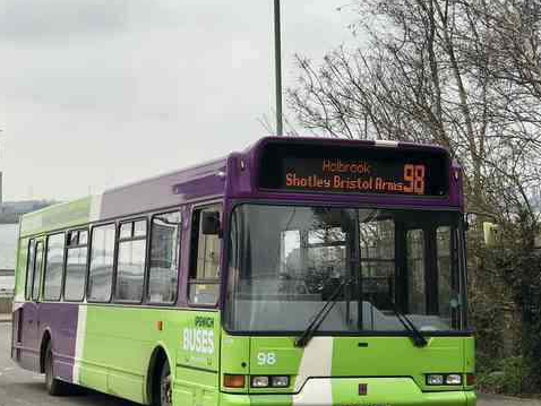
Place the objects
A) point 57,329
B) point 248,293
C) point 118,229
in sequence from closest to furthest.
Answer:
point 248,293 < point 118,229 < point 57,329

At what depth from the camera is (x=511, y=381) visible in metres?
16.5

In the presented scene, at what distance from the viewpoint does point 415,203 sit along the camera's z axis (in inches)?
501

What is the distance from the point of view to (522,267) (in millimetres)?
15997

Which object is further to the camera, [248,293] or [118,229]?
[118,229]

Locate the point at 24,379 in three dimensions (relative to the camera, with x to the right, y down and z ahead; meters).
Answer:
(-4.28, 3.07, 22.89)

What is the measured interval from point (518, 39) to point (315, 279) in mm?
7718

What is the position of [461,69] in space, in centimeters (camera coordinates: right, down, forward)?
(273, -191, 1853)

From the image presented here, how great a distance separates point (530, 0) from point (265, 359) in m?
9.56

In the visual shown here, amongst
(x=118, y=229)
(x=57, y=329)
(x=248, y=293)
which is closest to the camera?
(x=248, y=293)

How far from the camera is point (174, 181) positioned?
45.3ft

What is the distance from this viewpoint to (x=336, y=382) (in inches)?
472

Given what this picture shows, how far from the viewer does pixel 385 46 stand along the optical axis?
20.0 meters

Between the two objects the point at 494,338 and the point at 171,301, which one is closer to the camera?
the point at 171,301

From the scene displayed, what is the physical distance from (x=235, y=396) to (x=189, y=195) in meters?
2.42

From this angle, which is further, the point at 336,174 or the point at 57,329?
the point at 57,329

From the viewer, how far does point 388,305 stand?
1234 centimetres

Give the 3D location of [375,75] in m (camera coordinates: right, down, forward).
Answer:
(1.62, -1.98, 20.12)

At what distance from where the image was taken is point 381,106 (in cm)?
1985

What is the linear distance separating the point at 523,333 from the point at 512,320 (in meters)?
1.24

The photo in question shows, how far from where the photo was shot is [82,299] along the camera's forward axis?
1730cm

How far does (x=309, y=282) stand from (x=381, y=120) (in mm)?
8225

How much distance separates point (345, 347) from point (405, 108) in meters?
7.83
